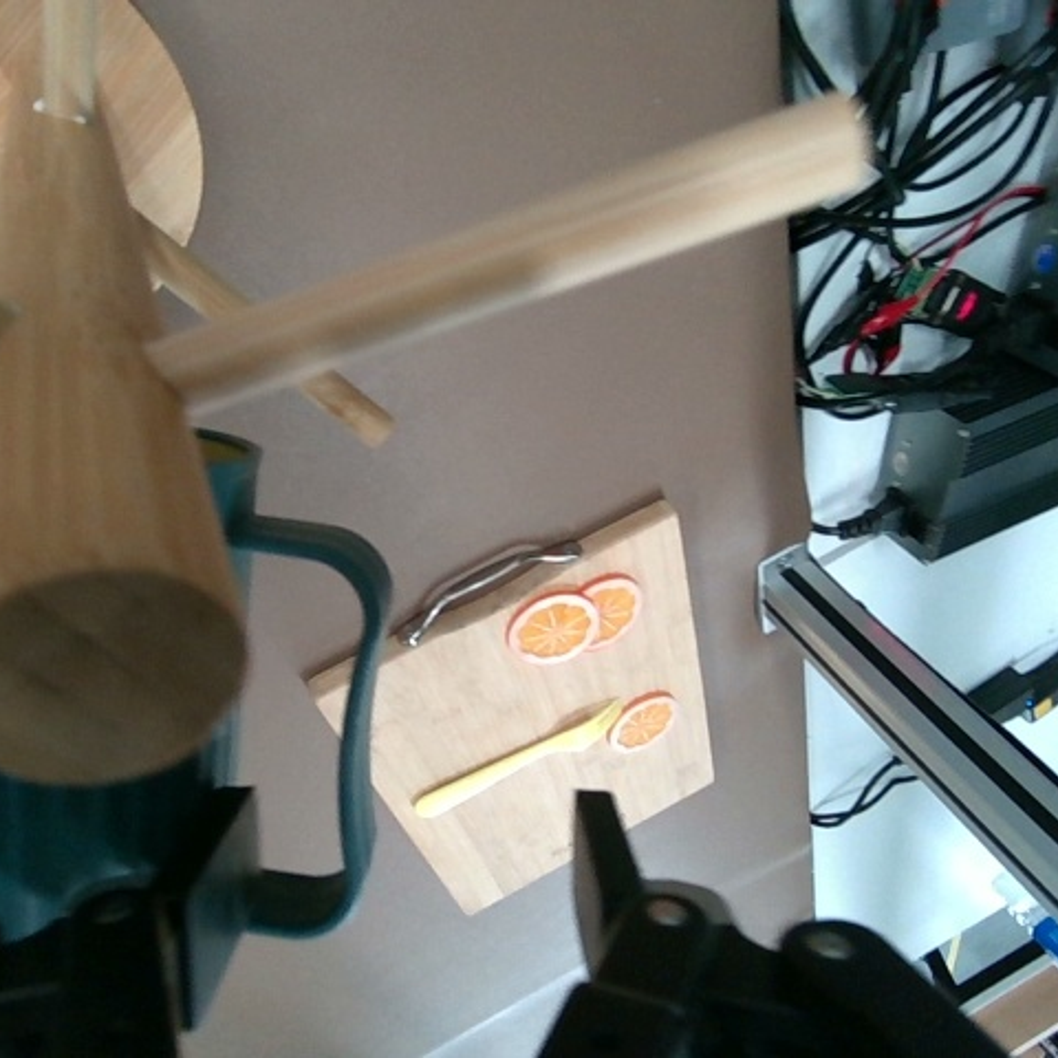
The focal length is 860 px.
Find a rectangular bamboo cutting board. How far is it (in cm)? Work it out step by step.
Position in the image: (461, 699)
Opposite edges: (385, 800), (694, 639)
Apparent span = sqrt((694 - 385)^2 + (800 - 639)^2) = 348 px
Physical span ≈ 23.6 cm
Depth = focal length * physical span / apparent span = 860 * 23.6 / 348 = 58.3 cm
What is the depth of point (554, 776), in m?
0.626
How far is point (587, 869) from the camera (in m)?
0.136
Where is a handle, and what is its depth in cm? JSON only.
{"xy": [289, 904], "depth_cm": 15.1}
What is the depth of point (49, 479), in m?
0.071
